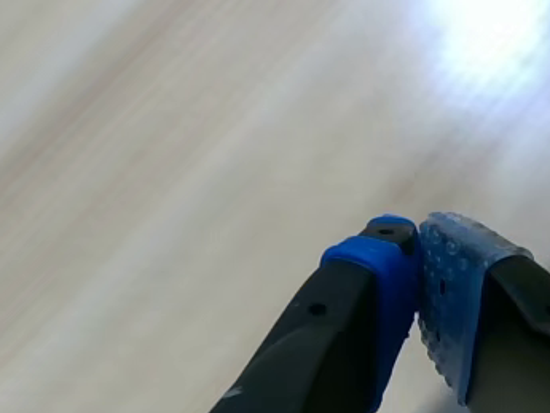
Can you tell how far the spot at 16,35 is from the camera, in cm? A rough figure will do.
32 centimeters
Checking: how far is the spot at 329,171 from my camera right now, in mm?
218 millimeters
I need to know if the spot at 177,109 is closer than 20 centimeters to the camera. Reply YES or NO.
NO
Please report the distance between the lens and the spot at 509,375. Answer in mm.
84 millimeters
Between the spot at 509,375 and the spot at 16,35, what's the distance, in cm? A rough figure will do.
30 centimeters
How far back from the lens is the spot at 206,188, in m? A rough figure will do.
0.24 meters
